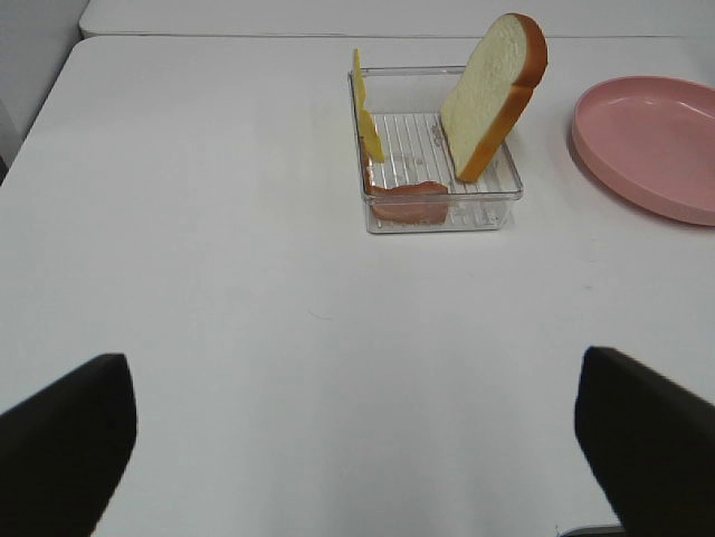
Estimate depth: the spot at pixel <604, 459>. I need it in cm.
11.1 centimetres.
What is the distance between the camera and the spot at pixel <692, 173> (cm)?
Roughly 54.0 centimetres.
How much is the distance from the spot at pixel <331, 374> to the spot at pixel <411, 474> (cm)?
That's roughly 8.5 centimetres.
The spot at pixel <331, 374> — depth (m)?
Around 0.389 metres.
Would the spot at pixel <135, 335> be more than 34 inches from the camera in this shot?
No
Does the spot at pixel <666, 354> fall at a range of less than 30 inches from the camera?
Yes
